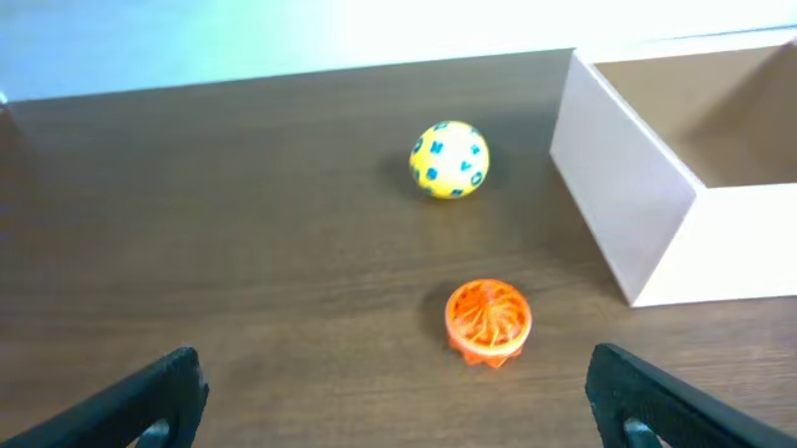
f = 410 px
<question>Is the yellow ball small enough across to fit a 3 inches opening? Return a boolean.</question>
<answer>true</answer>
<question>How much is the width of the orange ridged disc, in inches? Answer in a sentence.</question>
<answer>The width across the orange ridged disc works out to 2.0 inches.</answer>
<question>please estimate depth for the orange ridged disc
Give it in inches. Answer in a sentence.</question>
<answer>Looking through the camera, the orange ridged disc is about 9.7 inches away.</answer>
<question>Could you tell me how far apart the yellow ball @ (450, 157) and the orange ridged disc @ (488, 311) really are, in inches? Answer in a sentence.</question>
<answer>The vector from the yellow ball @ (450, 157) to the orange ridged disc @ (488, 311) has a length of 5.1 inches.</answer>
